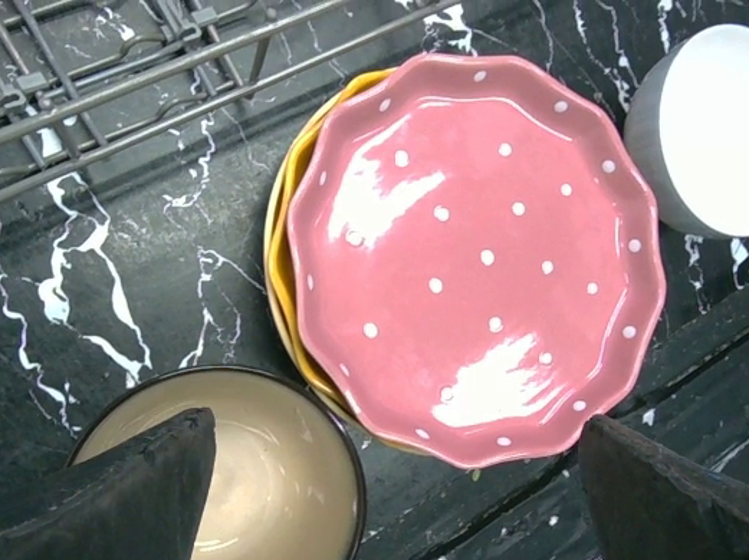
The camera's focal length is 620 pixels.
With the pink dotted plate @ (472, 211) and the white bowl @ (718, 132) compared, the object at the greater distance from the fingertips is the white bowl.
The correct sideways move for the gripper to avoid the tan bowl @ (282, 523) is to the right.
the on-screen vertical direction for getting the pink dotted plate @ (472, 211) to the tan bowl @ (282, 523) is down
